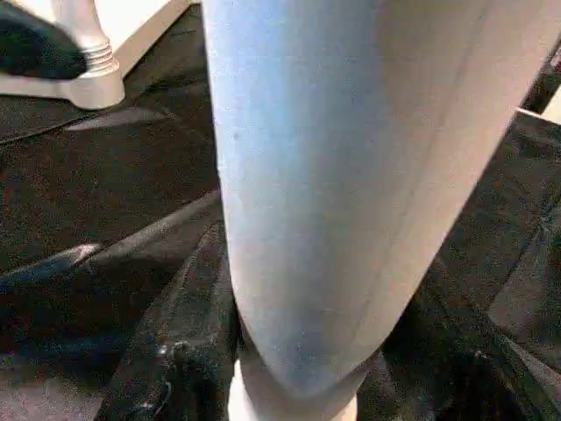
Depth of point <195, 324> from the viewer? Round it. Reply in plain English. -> Roughly 6 cm.
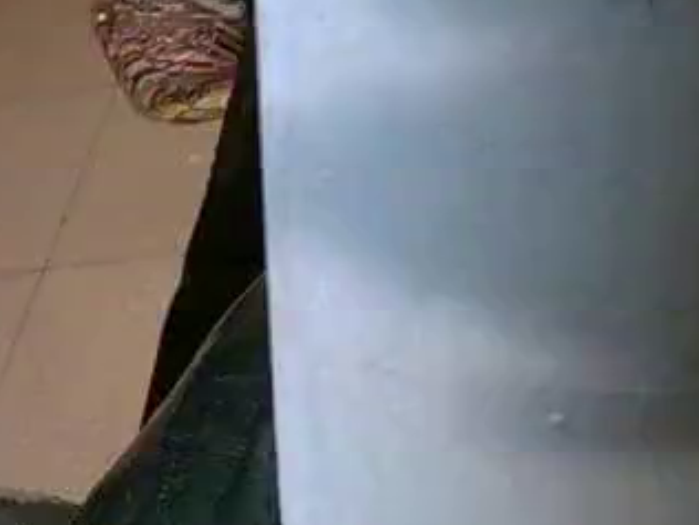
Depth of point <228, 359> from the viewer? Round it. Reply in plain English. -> Roughly 7 cm.
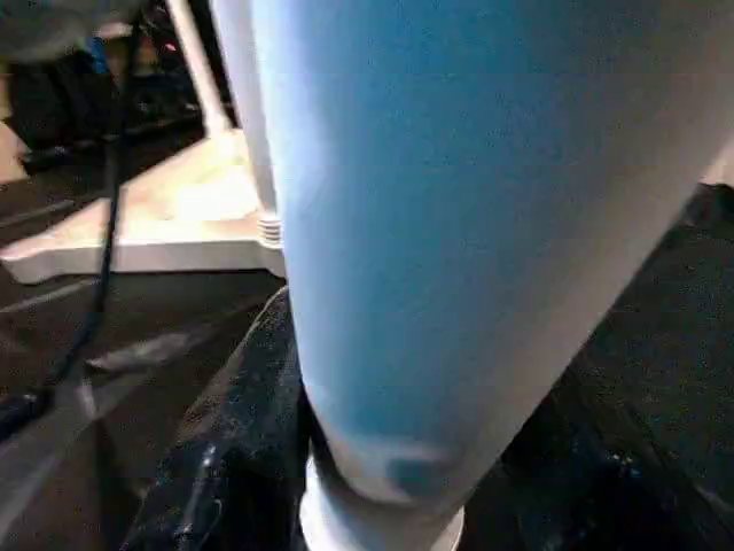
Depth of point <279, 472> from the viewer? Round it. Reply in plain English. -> Roughly 7 cm.
